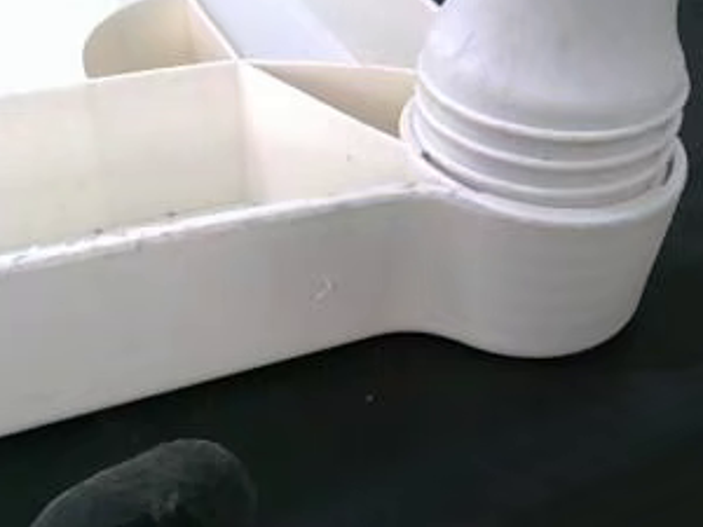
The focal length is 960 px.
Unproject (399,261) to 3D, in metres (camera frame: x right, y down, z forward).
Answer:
(0.009, 0.000, 0.183)

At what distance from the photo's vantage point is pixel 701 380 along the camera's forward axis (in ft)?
0.621

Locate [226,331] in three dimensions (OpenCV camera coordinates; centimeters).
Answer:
(-2.3, 1.3, 17.9)

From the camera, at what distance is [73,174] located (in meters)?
0.180

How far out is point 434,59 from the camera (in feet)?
0.609

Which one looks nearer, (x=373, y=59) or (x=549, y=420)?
(x=549, y=420)

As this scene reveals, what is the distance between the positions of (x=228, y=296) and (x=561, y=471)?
0.227 ft

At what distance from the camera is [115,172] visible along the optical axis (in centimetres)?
18.2

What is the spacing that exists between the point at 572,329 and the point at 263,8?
5.03 inches

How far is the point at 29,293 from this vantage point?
0.158 m

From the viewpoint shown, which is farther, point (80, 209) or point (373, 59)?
point (373, 59)

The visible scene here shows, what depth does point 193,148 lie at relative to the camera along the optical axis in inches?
7.36

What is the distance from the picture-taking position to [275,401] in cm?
18.2

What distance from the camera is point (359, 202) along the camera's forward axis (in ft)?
0.564

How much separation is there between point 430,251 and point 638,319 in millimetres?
55

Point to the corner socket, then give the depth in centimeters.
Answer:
[549, 183], 17.6 centimeters
